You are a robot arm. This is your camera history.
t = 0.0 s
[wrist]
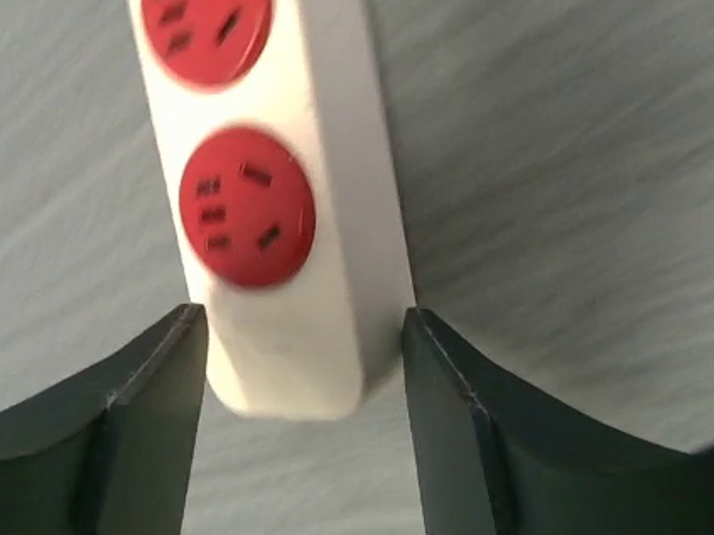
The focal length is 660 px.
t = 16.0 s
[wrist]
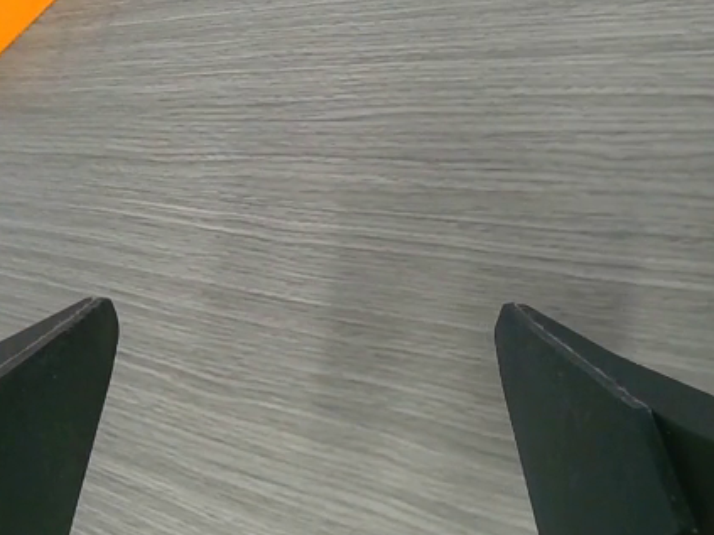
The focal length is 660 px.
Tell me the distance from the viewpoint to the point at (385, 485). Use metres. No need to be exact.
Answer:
Roughly 0.23 m.
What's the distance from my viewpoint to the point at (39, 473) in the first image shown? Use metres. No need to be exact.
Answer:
0.06 m from the camera.
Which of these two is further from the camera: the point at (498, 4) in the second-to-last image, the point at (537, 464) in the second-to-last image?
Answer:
That would be the point at (498, 4) in the second-to-last image.
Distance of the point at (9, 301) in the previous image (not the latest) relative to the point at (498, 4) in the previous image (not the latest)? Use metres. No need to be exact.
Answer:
Looks like 0.21 m.
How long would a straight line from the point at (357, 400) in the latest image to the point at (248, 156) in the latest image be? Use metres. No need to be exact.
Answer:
0.11 m
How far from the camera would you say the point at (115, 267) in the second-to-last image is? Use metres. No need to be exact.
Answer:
Around 0.21 m.
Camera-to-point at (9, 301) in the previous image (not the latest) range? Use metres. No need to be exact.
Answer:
The camera is 0.25 m from the point at (9, 301) in the previous image (not the latest).
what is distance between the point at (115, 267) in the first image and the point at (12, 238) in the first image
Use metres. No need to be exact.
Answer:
~0.06 m
